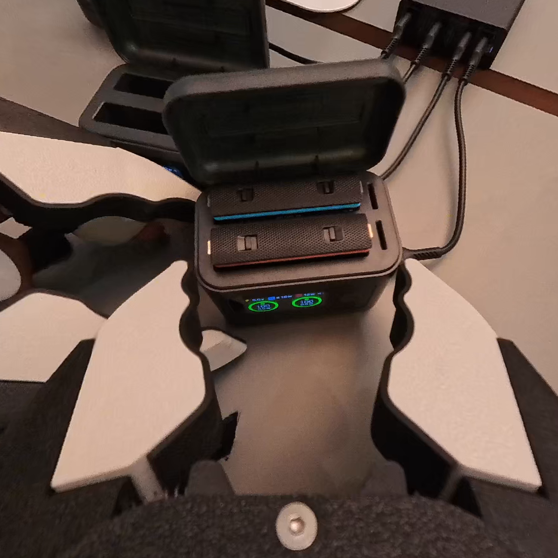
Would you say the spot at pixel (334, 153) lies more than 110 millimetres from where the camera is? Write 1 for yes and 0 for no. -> 1
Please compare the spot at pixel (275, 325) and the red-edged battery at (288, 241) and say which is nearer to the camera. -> Pretty sure it's the red-edged battery at (288, 241).
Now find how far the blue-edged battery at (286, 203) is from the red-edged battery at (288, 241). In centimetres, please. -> That's roughly 1.5 centimetres.
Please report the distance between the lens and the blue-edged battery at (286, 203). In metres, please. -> 0.127 metres.
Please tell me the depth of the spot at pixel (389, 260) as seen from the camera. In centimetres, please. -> The spot at pixel (389, 260) sits about 12.2 centimetres away.
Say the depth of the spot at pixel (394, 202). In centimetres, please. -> Its depth is about 19.0 centimetres.
